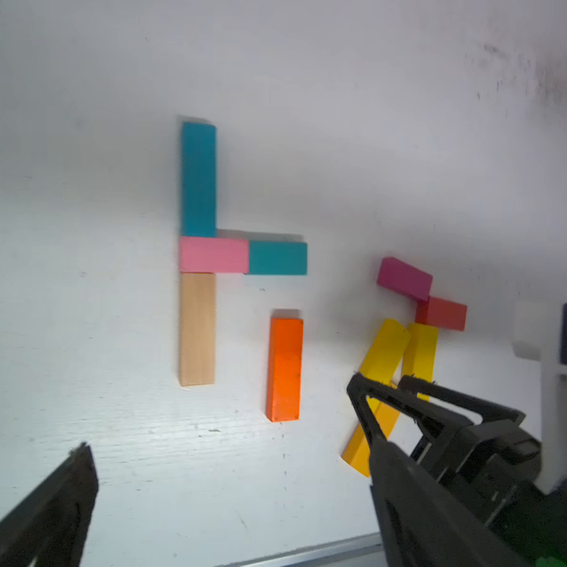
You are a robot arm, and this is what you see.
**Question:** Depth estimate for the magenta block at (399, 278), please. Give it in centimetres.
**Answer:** About 33.7 centimetres.

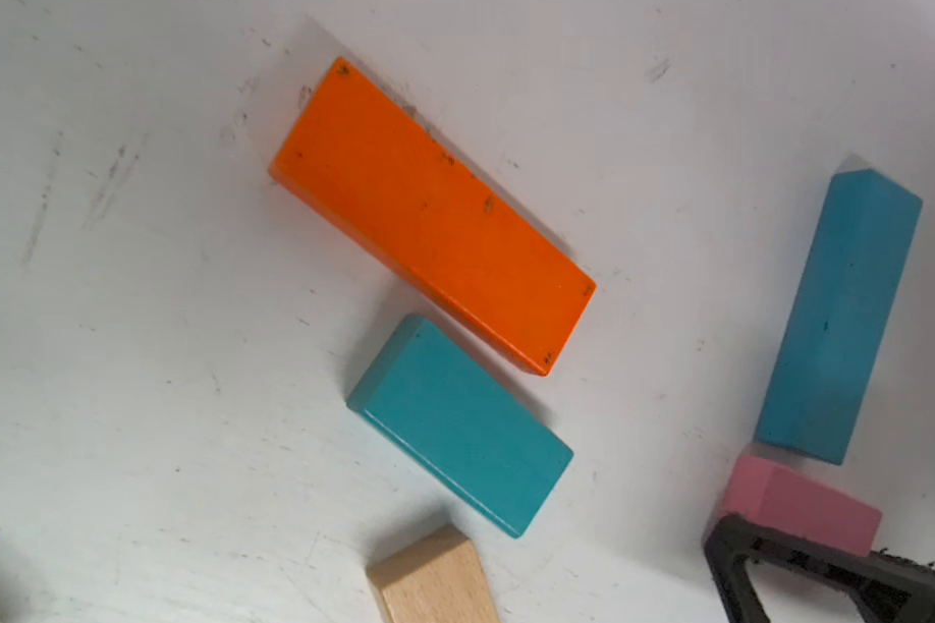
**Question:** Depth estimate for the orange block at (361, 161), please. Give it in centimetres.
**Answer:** About 16.4 centimetres.

